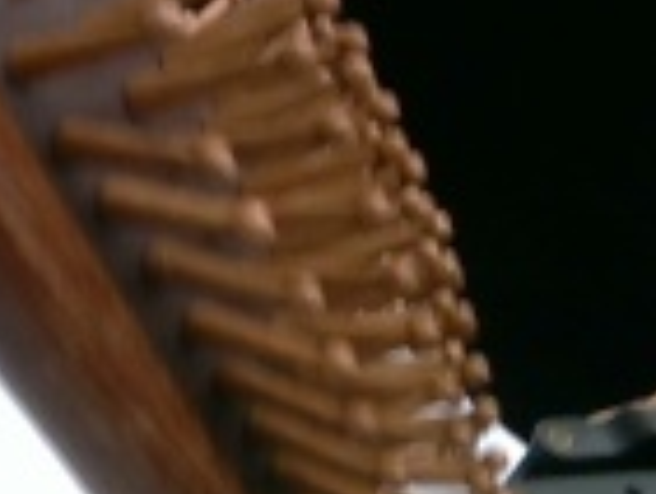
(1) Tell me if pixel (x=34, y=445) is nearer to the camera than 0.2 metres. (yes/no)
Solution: No.
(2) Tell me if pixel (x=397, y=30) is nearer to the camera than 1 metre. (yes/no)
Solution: No.
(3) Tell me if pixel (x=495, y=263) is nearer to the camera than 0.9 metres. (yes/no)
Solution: No.
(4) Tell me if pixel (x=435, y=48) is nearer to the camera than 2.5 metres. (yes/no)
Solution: Yes.
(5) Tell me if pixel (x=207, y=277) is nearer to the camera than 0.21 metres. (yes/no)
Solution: Yes.
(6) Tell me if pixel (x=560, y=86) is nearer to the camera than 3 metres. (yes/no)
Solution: Yes.
